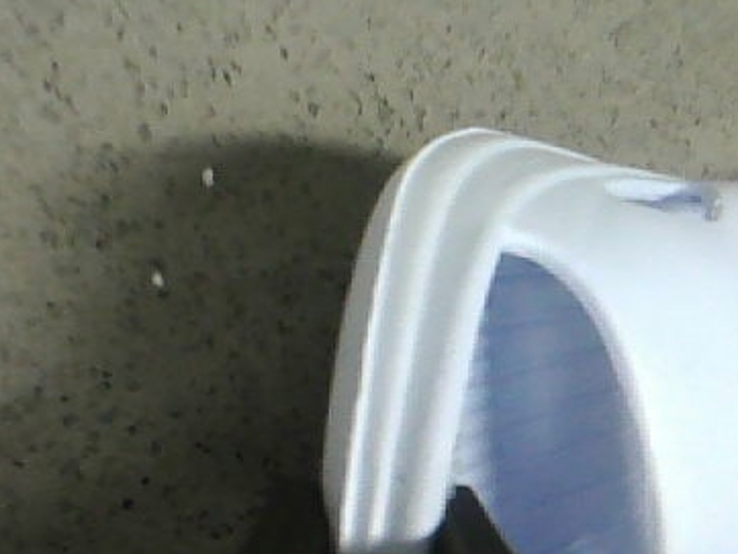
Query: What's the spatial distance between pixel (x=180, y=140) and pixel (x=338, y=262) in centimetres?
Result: They're about 4.3 centimetres apart.
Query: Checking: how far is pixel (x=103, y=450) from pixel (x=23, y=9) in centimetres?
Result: I'd say 8.0 centimetres.
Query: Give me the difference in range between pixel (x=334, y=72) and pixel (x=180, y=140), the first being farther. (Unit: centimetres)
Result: Roughly 3.3 centimetres farther from the camera.
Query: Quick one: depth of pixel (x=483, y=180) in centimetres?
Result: It's roughly 13.0 centimetres from the lens.
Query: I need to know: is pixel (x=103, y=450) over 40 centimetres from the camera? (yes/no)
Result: no
